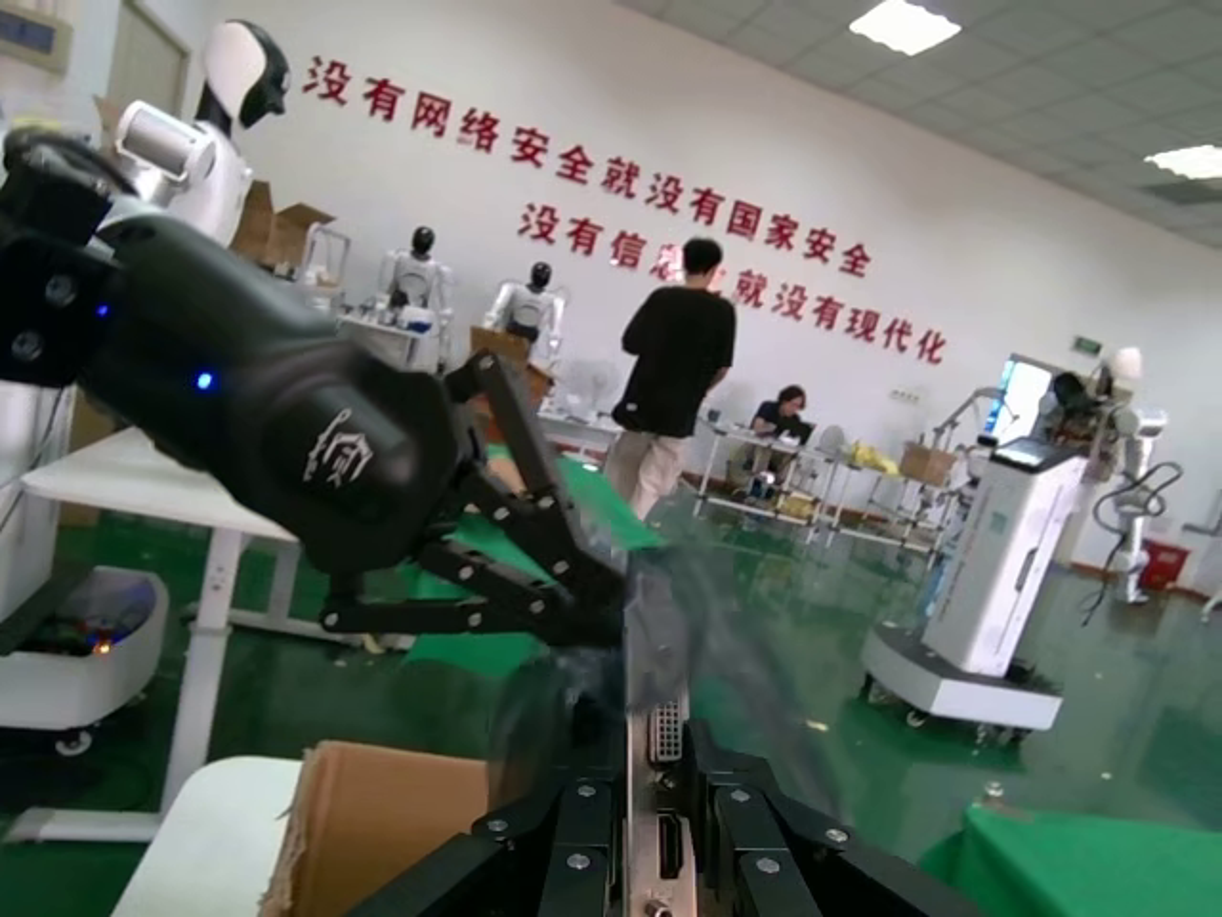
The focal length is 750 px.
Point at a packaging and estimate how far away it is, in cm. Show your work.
Location: (923, 463)
Edges: (903, 458), (949, 471)
Apparent size = sqrt((949 - 903)^2 + (471 - 458)^2) = 48 px
True size: about 36.0 cm
Distance from the camera = focal length * true size / apparent size = 750 * 36.0 / 48 = 562.5 cm
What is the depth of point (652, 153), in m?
6.266
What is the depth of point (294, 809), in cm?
42.4
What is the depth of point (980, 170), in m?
6.607
